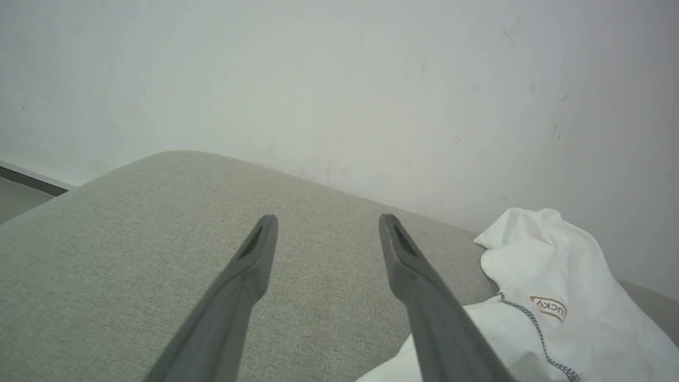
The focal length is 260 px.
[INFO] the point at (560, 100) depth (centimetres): 46.1
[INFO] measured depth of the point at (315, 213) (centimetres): 35.9
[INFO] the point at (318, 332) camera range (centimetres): 20.6
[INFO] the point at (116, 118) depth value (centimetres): 60.6
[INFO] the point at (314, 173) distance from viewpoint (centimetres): 60.2
